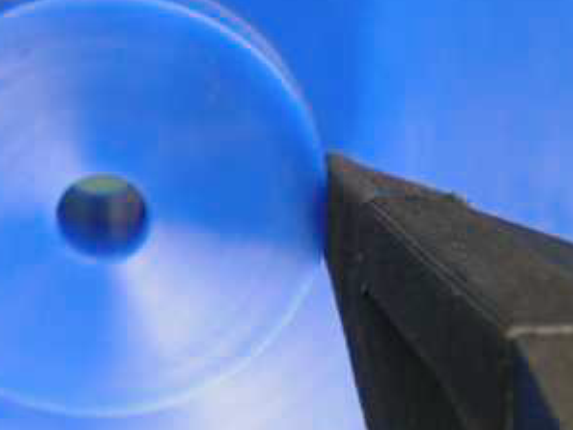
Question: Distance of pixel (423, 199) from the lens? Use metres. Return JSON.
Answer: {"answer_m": 0.139}

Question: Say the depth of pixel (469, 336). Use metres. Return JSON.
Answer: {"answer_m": 0.108}

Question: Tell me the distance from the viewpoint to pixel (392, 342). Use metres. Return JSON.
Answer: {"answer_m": 0.142}

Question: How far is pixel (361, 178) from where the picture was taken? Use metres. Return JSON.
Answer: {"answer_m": 0.149}

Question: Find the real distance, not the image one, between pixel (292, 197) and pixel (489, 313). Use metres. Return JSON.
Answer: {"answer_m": 0.059}

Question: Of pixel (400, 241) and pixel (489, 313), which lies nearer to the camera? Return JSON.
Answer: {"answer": "pixel (489, 313)"}

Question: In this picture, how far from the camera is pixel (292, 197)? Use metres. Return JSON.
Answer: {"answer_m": 0.161}

